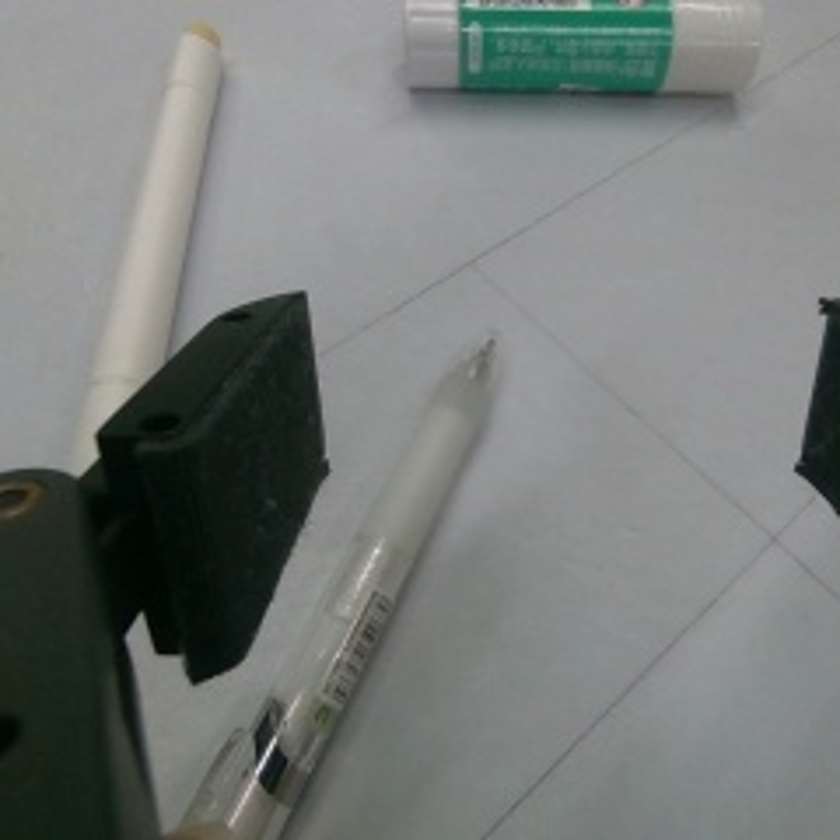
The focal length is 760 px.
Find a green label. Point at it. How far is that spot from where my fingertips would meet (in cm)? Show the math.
Where the fingertips would meet: pixel (547, 386), depth ≈ 10.8 cm
Green label: pixel (582, 43), depth ≈ 19.9 cm
Ahead = object depth - fingertip depth = 19.9 - 10.8 = 9.1 cm
Right of the fingertips ≈ 1.3 cm
Down from the fingertips ≈ -9.4 cm
Straight-line distance = sqrt(ahead^2 + right^2 + down^2) = sqrt(9.1^2 + 1.3^2 + (-9.4)^2) = 13.1 cm
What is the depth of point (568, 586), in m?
0.14
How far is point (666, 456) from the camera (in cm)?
15.9
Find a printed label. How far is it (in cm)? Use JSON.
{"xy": [376, 603], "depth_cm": 13.2}
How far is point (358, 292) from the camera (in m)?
0.17
